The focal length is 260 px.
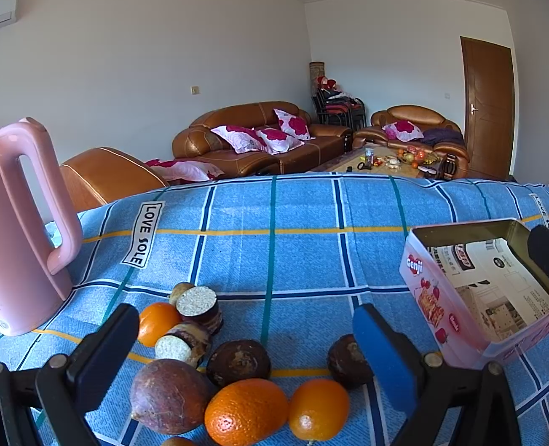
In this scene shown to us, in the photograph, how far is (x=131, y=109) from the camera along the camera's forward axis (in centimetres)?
184.6

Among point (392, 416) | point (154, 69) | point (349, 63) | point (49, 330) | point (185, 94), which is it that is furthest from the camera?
point (349, 63)

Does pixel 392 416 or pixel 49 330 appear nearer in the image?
pixel 392 416

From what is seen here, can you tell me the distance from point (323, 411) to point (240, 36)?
11.351 ft

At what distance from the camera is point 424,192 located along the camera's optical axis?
0.961 feet

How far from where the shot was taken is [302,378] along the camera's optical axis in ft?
0.497

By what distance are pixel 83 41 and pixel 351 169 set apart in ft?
7.679

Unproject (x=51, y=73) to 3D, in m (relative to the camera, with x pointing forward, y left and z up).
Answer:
(1.154, 1.658, 1.203)

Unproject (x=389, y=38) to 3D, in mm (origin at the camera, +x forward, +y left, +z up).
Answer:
(2952, -1874, 2850)

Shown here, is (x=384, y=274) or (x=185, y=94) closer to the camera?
(x=384, y=274)

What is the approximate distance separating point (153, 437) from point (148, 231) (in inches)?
9.22

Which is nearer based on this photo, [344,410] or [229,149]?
[344,410]

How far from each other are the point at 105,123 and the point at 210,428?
90.24 inches

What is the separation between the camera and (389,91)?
3368 mm

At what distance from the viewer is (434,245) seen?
0.245m

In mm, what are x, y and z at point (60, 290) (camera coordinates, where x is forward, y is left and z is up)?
(211, 242, -76)

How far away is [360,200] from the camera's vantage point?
0.968ft

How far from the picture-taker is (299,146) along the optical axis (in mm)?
2526

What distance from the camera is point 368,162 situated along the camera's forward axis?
5.350 ft

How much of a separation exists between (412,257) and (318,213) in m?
0.118

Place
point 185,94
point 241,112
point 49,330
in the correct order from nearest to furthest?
1. point 49,330
2. point 185,94
3. point 241,112

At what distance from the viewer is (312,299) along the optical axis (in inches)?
8.58

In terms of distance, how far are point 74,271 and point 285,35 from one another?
4157 mm
